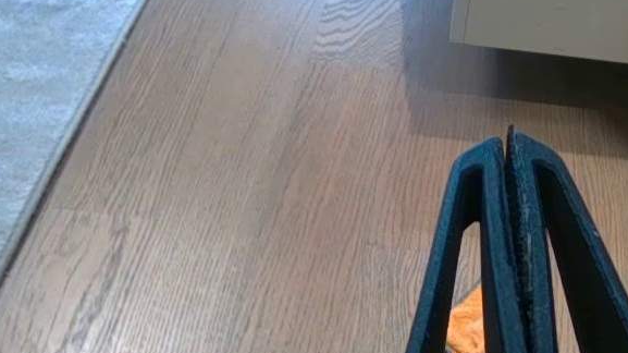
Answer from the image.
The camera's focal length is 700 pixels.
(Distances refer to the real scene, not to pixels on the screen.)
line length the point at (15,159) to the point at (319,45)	44 cm
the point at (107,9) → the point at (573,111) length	73 cm
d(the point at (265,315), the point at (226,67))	41 cm
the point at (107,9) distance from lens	114 cm
